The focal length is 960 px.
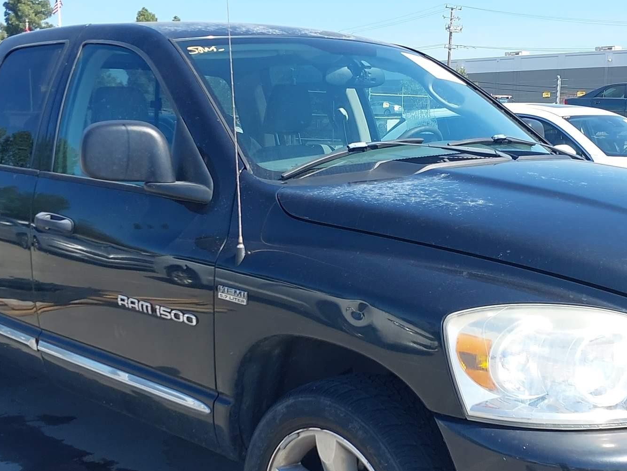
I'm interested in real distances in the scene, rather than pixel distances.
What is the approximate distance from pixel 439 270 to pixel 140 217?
133cm

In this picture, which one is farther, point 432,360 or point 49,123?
point 49,123

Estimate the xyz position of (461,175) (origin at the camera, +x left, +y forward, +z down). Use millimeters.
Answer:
(-502, 3247, -200)

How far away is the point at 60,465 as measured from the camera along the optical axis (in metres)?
4.60

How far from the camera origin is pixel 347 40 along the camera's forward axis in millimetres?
4324

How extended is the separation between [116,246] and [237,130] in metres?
0.64

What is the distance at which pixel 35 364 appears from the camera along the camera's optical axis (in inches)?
167

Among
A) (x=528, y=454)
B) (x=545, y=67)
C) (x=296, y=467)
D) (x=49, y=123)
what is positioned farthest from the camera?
(x=545, y=67)

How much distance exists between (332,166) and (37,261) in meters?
1.43

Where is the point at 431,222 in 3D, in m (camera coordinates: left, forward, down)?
(-0.34, 2.80, -0.04)

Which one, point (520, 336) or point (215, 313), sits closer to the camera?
point (520, 336)

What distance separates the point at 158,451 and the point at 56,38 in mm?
2040

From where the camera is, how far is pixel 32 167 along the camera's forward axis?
4.22 metres

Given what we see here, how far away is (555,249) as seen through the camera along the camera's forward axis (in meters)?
2.61

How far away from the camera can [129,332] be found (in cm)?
361

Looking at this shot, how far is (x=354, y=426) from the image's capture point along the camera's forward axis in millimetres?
2709

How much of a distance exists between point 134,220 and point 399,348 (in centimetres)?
134

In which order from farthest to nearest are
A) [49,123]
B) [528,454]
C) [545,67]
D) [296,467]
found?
[545,67], [49,123], [296,467], [528,454]

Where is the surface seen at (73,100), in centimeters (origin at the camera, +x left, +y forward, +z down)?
(101, 414, -57)

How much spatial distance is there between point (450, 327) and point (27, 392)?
4.00 metres

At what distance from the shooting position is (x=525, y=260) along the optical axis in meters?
2.59

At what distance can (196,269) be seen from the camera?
328 cm
